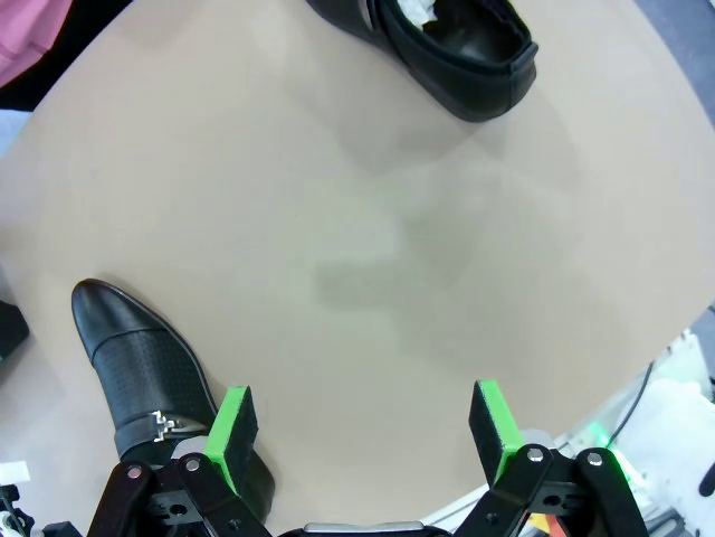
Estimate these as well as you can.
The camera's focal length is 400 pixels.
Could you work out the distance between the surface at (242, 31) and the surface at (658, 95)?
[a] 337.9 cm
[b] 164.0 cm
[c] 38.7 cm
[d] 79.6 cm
c
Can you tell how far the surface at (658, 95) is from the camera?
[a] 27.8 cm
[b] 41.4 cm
a
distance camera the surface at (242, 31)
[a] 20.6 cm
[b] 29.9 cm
b
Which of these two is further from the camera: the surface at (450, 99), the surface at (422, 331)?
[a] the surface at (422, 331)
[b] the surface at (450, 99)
a
